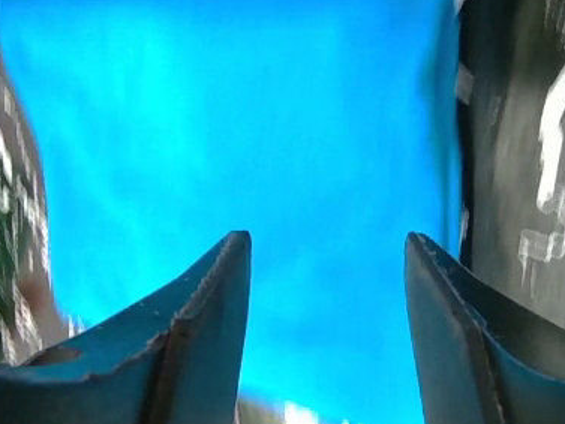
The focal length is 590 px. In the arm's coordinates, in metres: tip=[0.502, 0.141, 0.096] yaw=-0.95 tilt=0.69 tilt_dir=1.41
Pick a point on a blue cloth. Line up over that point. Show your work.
Blue cloth: at (248, 72)
Going straight down, the gripper lands at: (410, 167)
Gap right in the picture ≈ -0.061 m
Gap up in the picture ≈ 0.025 m
Picture right, in the arm's axes = (cos(yaw), sin(yaw)) = (cos(-0.95), sin(-0.95)) = (0.582, -0.813)
Picture up, in the arm's axes = (-sin(yaw), cos(yaw)) = (0.813, 0.582)
Move = gap right * picture right + gap up * picture up = -0.061 * (0.582, -0.813) + 0.025 * (0.813, 0.582) = (-0.015, 0.064) m
Goal = tip + move = (0.502, 0.141) + (-0.015, 0.064) = (0.487, 0.205) m
Distance to move = sqrt((-0.015)^2 + 0.064^2) = 0.066 m
Lined up to begin with (within 0.02 m)? 0.066 >= 0.02, so no
